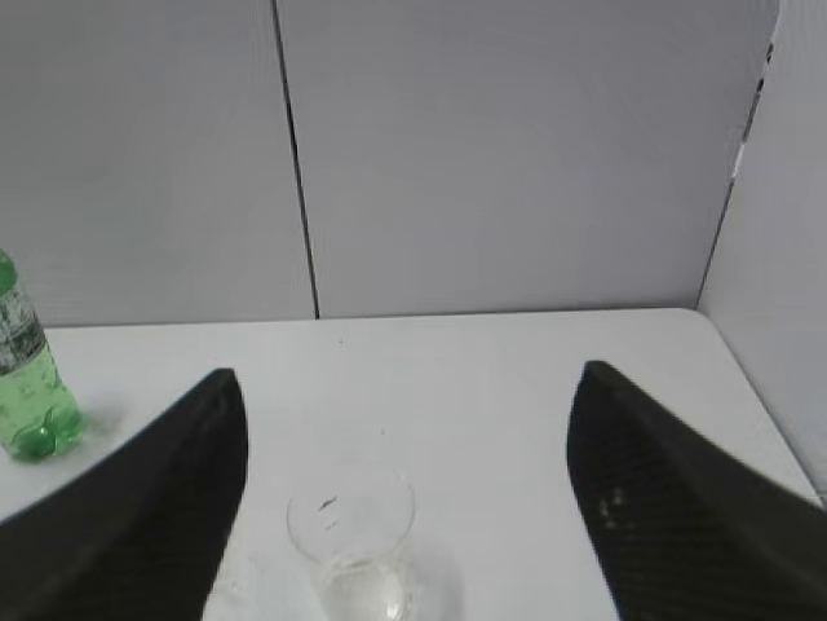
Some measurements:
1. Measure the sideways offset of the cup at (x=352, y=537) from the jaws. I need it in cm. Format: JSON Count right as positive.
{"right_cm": -3.7}
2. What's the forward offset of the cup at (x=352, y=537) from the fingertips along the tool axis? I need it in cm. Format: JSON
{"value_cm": 22.8}
